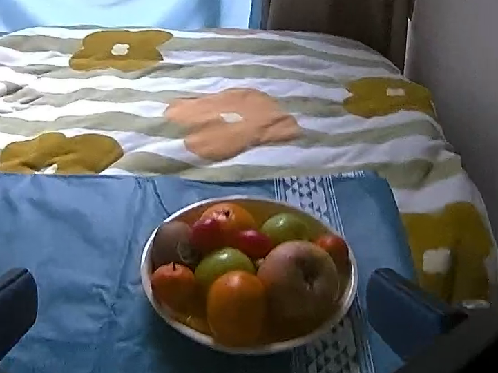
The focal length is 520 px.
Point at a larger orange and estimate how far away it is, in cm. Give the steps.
Pixel: (238, 295)
Endpoints: (206, 308), (266, 308)
Size in pixels = 266 - 206 = 60 px
Real size ≈ 4.7 cm
Distance = focal length · real size / size in pixels = 520 · 4.7 / 60 = 40.7 cm
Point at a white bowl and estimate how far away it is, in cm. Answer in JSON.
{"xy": [261, 208], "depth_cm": 54.2}
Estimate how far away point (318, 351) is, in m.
0.416
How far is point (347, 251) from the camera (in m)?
0.461
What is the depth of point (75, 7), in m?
1.783
